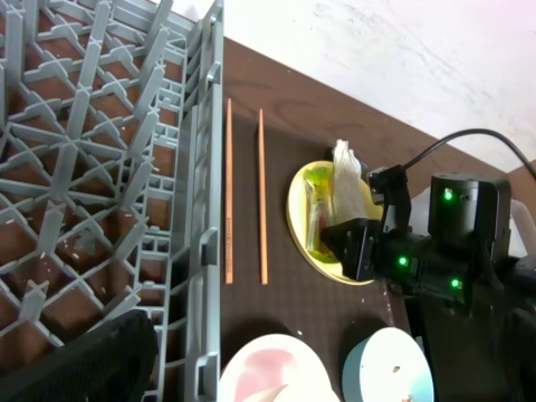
Direction to move the gripper sideways, toward the yellow plate @ (331, 269): right.
Increasing the gripper's distance from the light blue bowl @ (384, 373) requires a lateral move to the left.
Gripper direction (vertical, image) to get closer to the light blue bowl @ (384, 373): down.
The way the yellow plate @ (331, 269) must go, vertically in the frame, to land at the light blue bowl @ (384, 373) is down.
